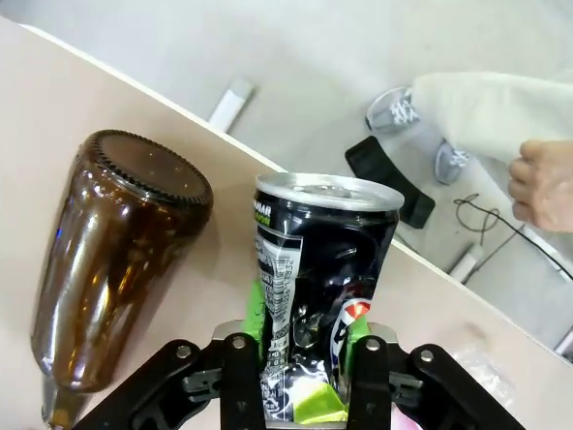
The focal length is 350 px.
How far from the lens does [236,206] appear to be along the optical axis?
155 millimetres

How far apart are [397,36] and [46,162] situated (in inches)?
40.45

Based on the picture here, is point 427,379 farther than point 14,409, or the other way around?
point 14,409

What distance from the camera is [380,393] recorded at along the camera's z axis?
8.4cm

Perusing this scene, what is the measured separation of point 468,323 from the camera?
18.3cm

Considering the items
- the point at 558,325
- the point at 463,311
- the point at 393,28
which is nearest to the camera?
the point at 463,311

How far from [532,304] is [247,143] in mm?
1405

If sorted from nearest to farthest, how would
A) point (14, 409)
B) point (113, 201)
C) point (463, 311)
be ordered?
1. point (113, 201)
2. point (463, 311)
3. point (14, 409)

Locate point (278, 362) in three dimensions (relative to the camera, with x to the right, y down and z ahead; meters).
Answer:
(-0.003, 0.056, 0.125)

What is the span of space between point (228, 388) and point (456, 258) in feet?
4.11

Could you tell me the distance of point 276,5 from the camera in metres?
0.88

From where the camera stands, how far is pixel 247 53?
36.11 inches

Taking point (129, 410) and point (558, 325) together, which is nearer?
point (129, 410)

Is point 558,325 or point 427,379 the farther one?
point 558,325

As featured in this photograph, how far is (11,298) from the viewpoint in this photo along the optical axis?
0.17 metres

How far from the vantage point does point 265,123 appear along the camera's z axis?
98.2 centimetres

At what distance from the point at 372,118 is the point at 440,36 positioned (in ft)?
1.19

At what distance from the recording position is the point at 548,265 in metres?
1.22

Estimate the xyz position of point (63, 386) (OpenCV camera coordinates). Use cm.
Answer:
(-10.2, 7.8, 12.4)

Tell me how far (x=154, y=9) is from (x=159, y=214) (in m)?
1.02

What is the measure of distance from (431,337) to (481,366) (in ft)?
0.17

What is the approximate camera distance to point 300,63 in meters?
0.94

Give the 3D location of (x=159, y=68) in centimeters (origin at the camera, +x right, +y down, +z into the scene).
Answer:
(-36.7, -42.6, 91.2)
